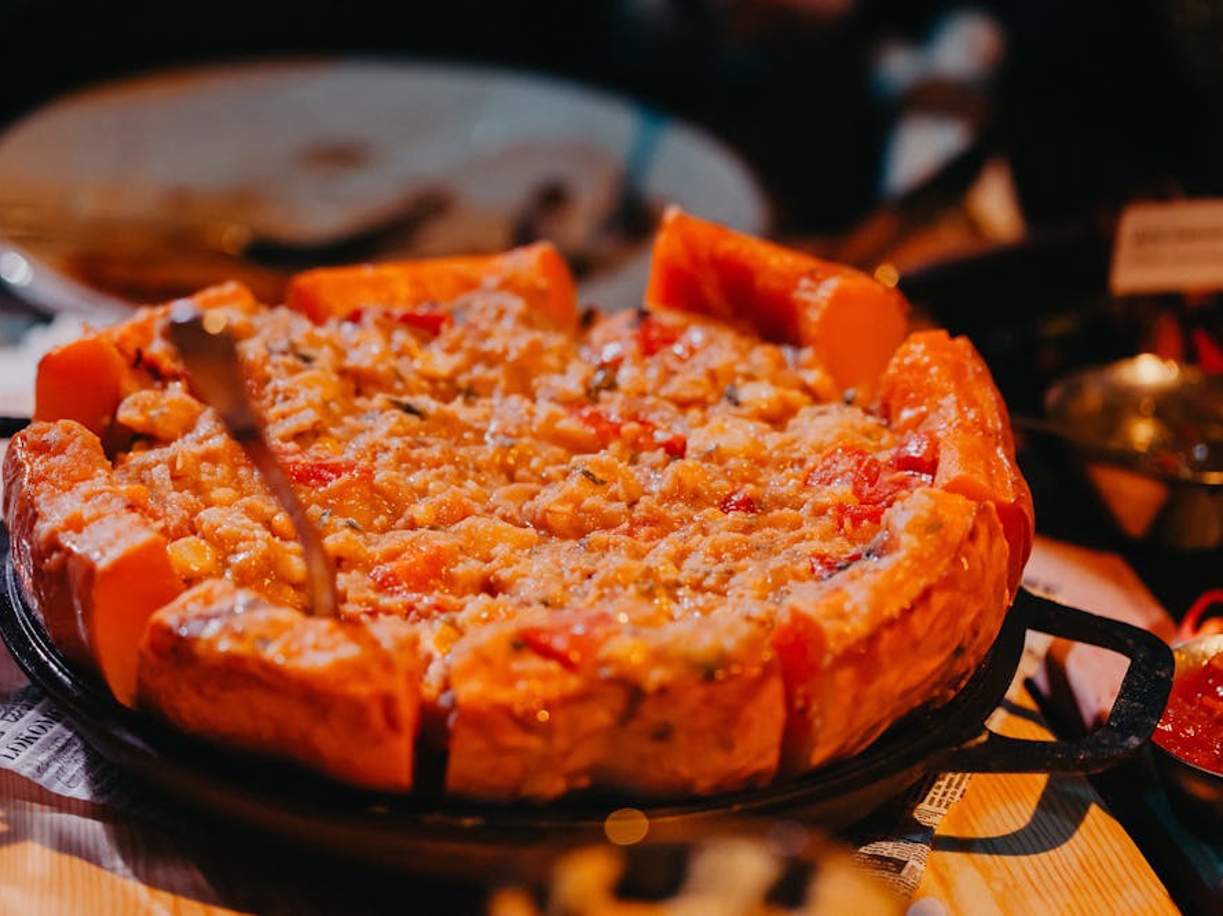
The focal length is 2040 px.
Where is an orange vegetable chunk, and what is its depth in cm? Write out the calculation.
Pixel: (440, 282)
Opposite edges: (286, 293), (572, 277)
Span in pixels = √((572 − 286)² + (293 − 277)²) = 286 px
Actual span ≈ 9.3 cm
Distance = focal length × actual span / span in pixels = 2040 × 9.3 / 286 = 66.3 cm
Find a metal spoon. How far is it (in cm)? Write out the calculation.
Pixel: (248, 433)
Opposite edges: (179, 301), (336, 615)
Span in pixels = √((336 − 179)² + (615 − 301)²) = 351 px
Actual span ≈ 8.6 cm
Distance = focal length × actual span / span in pixels = 2040 × 8.6 / 351 = 50.0 cm
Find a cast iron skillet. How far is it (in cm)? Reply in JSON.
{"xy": [560, 821], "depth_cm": 48.6}
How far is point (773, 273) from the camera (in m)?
0.649
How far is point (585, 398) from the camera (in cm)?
61.9
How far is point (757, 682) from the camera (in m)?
0.487
